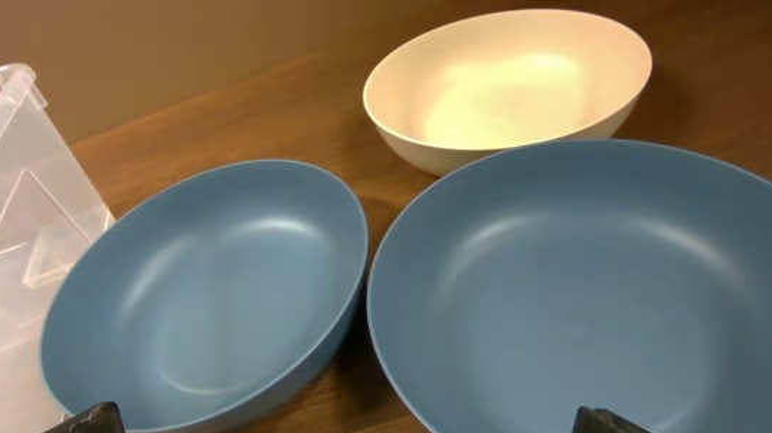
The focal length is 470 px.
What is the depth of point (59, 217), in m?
0.334
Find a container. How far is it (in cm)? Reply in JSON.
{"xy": [7, 215], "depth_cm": 27.9}
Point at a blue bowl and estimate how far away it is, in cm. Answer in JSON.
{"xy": [199, 317], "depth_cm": 31.1}
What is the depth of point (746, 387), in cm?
19.7
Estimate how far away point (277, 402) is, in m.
0.225
